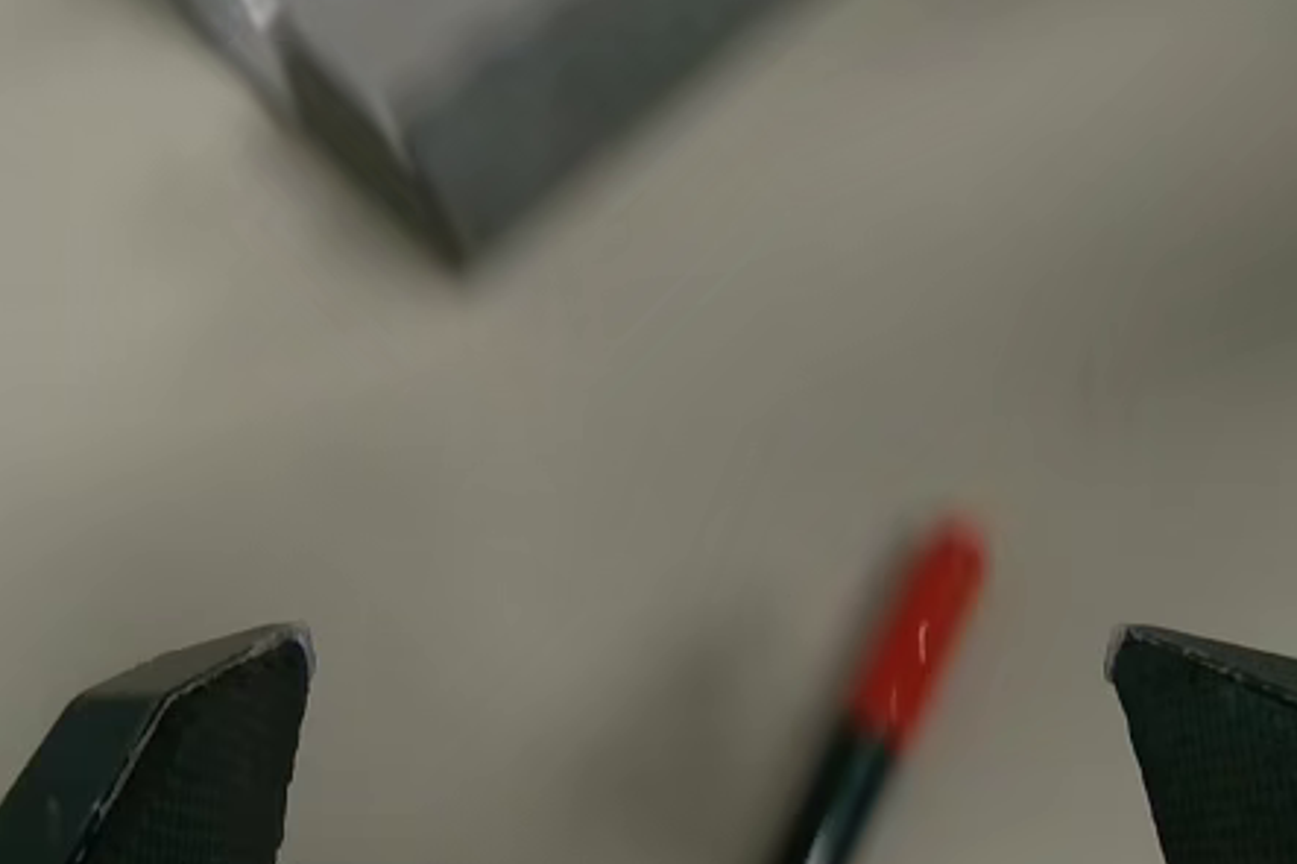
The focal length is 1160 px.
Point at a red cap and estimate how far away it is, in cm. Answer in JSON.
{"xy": [944, 578], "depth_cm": 17.6}
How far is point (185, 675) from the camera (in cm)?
8.2
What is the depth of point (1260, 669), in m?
0.09
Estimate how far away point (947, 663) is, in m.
0.18
